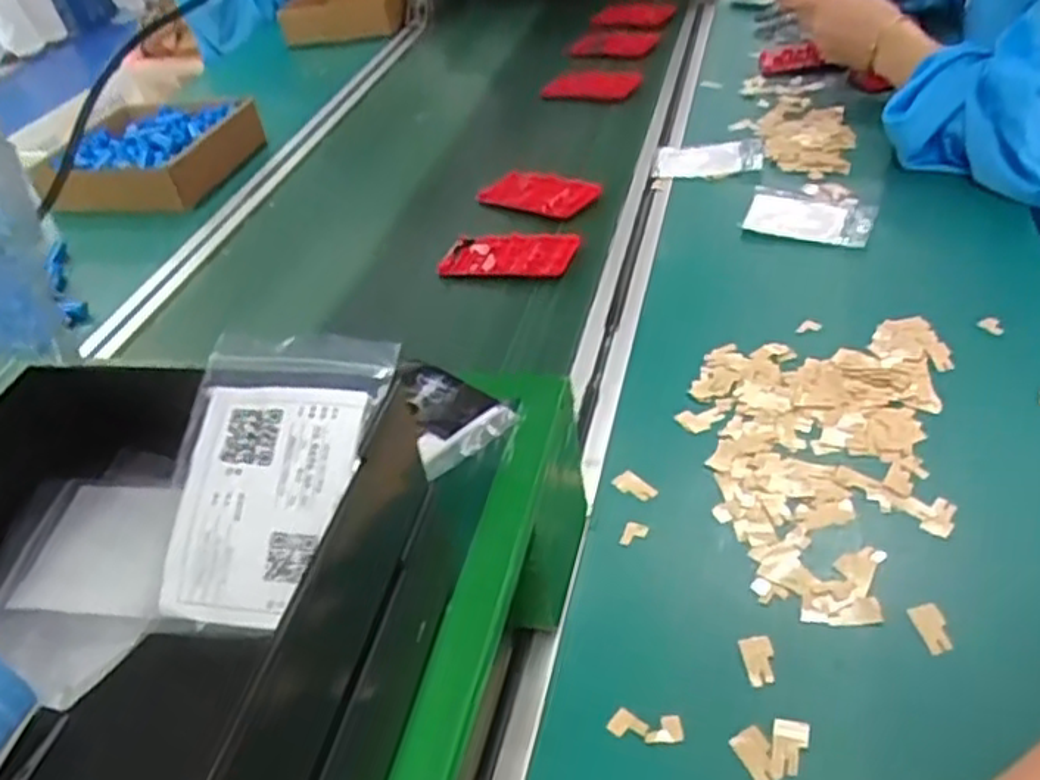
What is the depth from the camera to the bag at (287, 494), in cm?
29.0
